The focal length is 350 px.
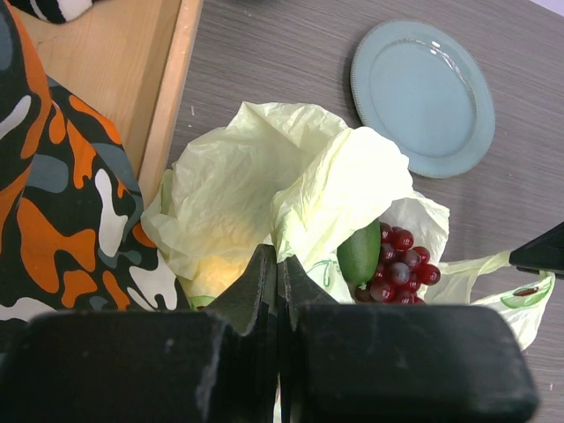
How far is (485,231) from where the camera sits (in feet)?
1.48

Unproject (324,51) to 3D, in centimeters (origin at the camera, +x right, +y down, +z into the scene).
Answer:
(5.2, -20.1, 42.7)

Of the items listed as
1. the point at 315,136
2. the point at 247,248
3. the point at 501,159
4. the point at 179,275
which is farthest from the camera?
the point at 501,159

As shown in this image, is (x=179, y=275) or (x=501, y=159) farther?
(x=501, y=159)

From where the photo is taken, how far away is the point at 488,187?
0.47m

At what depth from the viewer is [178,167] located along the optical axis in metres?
0.23

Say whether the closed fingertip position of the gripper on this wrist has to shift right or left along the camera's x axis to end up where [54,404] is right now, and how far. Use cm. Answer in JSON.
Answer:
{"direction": "left", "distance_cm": 1.6}

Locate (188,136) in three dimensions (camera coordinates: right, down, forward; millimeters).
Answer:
(-97, -79, 354)

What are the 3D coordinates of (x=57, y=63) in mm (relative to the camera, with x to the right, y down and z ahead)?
(-212, -142, 322)

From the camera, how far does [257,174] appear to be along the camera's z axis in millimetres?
213

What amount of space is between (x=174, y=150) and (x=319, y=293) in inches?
11.56

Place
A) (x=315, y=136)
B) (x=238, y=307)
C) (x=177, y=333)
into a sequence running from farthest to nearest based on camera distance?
(x=315, y=136)
(x=238, y=307)
(x=177, y=333)

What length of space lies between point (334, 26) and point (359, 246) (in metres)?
0.30

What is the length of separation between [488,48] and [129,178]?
54.8 cm

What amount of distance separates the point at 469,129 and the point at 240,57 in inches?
12.40

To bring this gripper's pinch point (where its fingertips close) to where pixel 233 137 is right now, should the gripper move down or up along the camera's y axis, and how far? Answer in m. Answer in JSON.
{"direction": "up", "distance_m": 0.066}

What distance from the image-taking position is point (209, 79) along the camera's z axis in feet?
1.23

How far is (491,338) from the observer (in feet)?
0.11

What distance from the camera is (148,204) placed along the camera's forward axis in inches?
11.24

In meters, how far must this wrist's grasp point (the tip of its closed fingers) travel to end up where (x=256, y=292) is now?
0.06

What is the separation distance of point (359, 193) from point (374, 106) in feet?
0.96

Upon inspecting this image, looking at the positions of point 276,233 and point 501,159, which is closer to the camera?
point 276,233

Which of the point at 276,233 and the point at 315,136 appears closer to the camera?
the point at 276,233

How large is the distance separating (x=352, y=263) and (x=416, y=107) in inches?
10.38

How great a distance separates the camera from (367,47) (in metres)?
0.43

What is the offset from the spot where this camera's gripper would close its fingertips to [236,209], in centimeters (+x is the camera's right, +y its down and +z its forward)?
(-2.6, -2.1, 7.2)

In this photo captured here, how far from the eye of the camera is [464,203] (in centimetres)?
44.9
